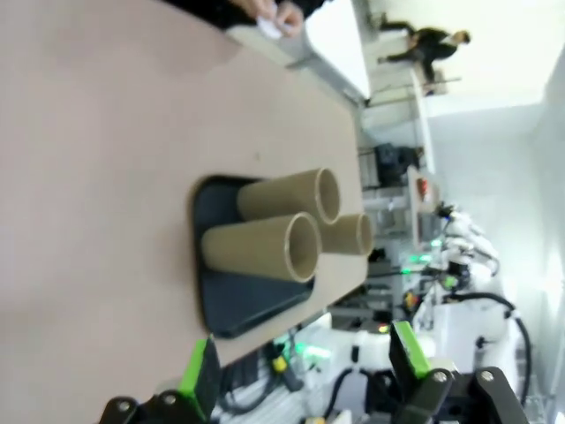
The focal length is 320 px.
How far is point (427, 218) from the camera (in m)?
2.254
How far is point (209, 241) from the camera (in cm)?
44.8
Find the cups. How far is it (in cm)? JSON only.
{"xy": [266, 248], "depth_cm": 38.1}
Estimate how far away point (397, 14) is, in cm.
383.3
